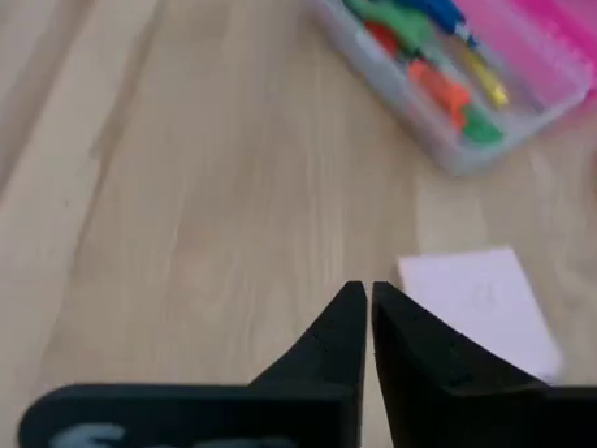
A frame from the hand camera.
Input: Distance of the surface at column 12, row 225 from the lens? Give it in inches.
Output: 8.9 in
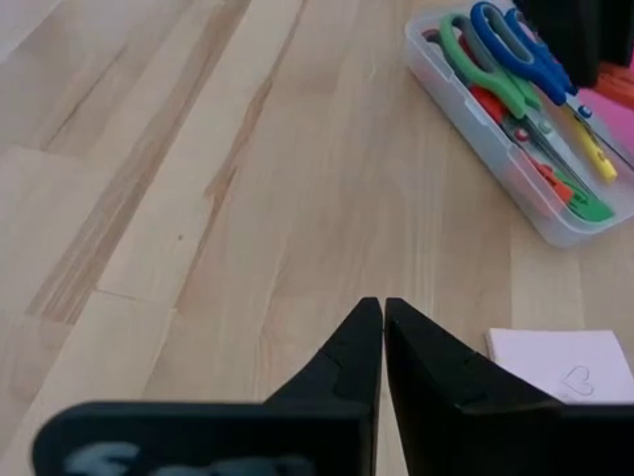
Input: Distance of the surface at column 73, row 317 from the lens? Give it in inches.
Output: 8.9 in
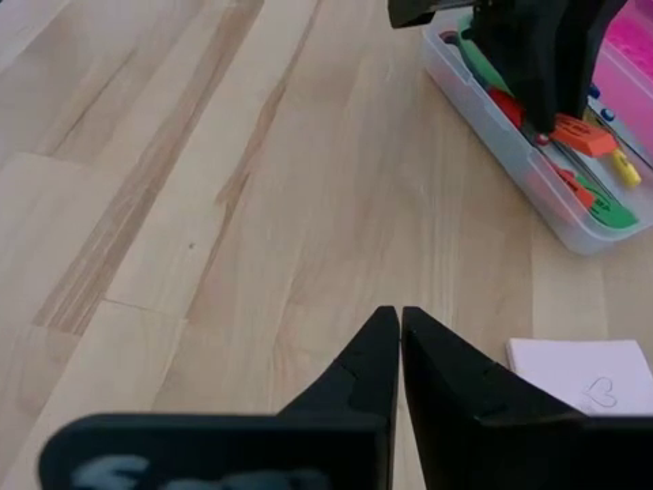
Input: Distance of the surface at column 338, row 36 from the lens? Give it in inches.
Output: 14.4 in
